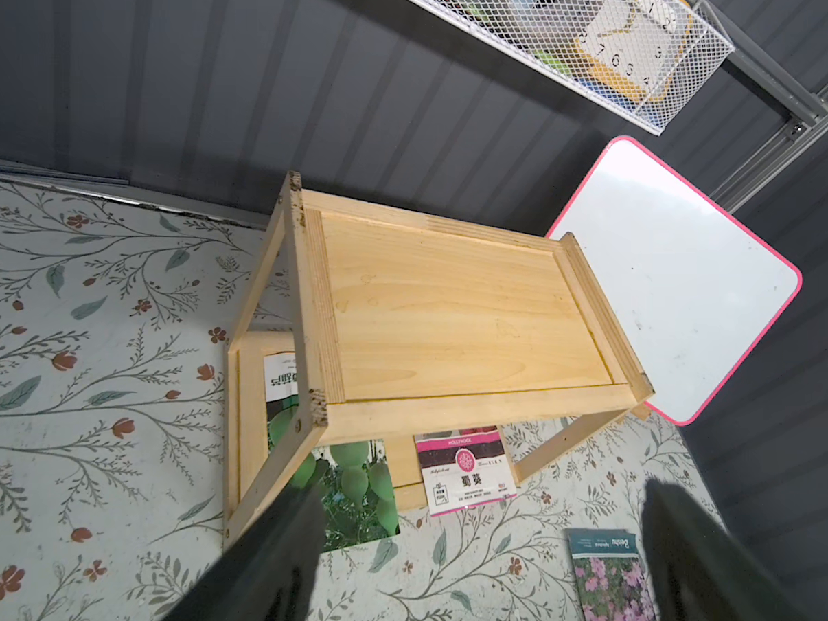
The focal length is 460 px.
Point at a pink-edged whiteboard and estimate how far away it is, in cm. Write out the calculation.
Position in the image: (699, 285)
Edges: (564, 209), (746, 355)
Size in pixels = √((746 − 564)² + (355 − 209)²) = 233 px
Physical size ≈ 34.3 cm
Depth = focal length × physical size / size in pixels = 460 × 34.3 / 233 = 67.7 cm
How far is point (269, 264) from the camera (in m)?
0.369
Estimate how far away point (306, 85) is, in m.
0.510
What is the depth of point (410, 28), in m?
0.493
